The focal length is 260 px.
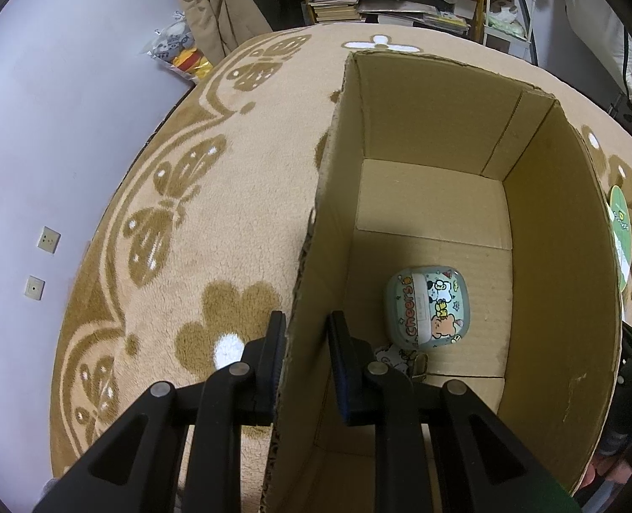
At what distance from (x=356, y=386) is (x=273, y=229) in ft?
0.53

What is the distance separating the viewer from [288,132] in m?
0.25

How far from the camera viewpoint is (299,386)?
0.294 ft

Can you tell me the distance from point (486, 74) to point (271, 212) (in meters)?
0.20

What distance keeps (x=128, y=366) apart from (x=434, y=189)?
335 millimetres

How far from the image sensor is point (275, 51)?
0.34 m

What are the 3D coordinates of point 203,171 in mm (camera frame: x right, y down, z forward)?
(-124, -95, 259)

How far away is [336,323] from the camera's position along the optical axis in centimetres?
10.5

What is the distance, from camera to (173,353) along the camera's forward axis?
0.19 m

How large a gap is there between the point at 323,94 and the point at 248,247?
194 millimetres

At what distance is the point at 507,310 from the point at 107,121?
1238 mm

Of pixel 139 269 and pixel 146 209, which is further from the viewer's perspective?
pixel 146 209

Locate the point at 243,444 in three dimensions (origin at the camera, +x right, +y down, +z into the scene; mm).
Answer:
(-54, 145, 156)

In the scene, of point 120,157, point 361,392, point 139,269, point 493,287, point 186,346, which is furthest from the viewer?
point 120,157

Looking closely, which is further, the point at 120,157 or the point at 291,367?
the point at 120,157

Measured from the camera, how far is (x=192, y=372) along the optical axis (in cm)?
18.6

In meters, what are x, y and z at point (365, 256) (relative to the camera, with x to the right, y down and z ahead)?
(0.037, 0.000, 0.191)

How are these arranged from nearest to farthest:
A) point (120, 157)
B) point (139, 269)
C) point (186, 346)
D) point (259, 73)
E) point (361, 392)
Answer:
point (361, 392), point (186, 346), point (139, 269), point (259, 73), point (120, 157)

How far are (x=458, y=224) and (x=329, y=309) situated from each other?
13.1 centimetres

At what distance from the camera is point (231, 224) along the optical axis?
0.22 m

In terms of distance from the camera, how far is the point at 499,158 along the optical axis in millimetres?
164

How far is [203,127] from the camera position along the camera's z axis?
0.973 feet

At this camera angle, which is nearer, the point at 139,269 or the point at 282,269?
the point at 282,269
